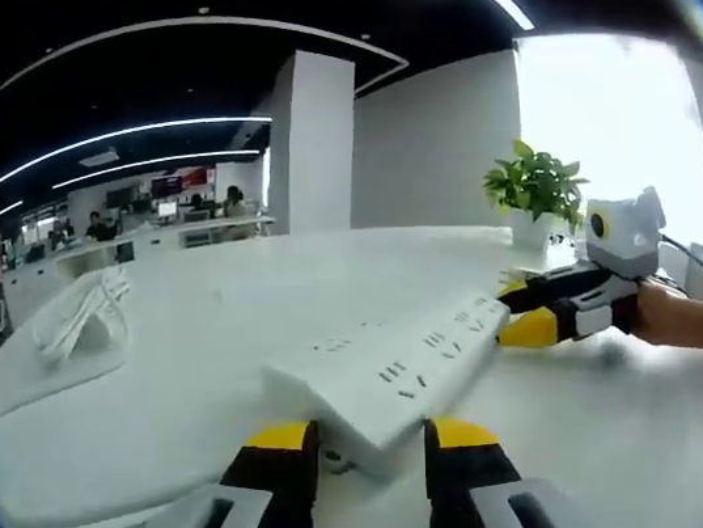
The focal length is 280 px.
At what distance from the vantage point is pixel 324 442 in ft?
0.334

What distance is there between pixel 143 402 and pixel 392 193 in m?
3.078

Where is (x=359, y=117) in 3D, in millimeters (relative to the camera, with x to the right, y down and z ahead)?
(81, -1909, 3240)

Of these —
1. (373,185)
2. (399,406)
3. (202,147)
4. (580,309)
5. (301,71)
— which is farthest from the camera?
(202,147)

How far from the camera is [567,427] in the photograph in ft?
0.326

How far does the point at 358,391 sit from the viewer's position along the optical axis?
0.109 metres

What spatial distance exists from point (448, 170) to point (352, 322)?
2.542 meters

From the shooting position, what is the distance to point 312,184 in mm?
2728

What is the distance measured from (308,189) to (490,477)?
2835 millimetres

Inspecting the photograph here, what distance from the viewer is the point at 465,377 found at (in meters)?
0.138

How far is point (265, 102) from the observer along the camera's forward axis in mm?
3427

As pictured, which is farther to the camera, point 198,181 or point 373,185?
point 198,181

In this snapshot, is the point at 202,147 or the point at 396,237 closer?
the point at 396,237

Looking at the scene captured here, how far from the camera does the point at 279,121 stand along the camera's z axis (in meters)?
2.652

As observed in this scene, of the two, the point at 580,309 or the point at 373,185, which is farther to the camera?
the point at 373,185

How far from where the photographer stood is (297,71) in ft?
7.552

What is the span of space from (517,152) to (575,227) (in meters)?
0.317

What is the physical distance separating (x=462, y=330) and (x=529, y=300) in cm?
11.2

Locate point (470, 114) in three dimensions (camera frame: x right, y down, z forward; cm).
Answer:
(106.2, -140.8, 212.1)

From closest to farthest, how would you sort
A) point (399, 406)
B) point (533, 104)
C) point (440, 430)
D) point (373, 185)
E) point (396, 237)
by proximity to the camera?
point (440, 430) → point (399, 406) → point (396, 237) → point (533, 104) → point (373, 185)

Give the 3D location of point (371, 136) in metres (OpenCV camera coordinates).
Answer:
(0.222, -1.555, 3.130)

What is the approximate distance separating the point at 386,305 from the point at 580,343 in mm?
205

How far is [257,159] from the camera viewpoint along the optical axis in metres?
4.670
